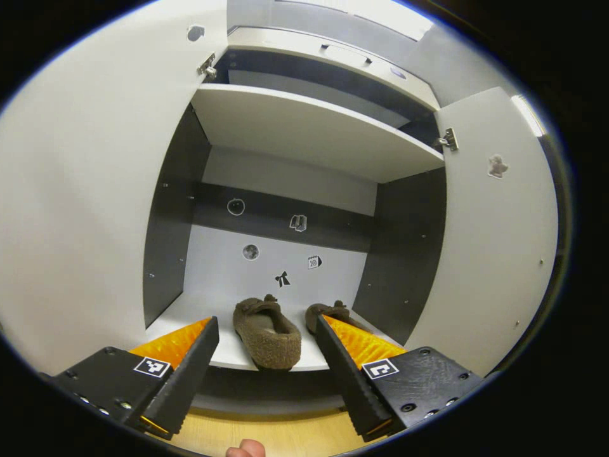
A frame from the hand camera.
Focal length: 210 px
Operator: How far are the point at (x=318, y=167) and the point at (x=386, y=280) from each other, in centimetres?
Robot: The distance is about 36.4 centimetres.
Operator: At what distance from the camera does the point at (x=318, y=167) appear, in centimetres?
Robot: Roughly 50.4 centimetres from the viewpoint.
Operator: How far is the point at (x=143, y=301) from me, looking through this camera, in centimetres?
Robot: It's roughly 21.6 centimetres from the lens.
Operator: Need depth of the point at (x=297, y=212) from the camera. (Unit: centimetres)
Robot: I'd estimate 50.3 centimetres.
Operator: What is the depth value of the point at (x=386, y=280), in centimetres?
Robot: 45.2 centimetres from the camera.
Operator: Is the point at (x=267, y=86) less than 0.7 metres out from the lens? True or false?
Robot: true
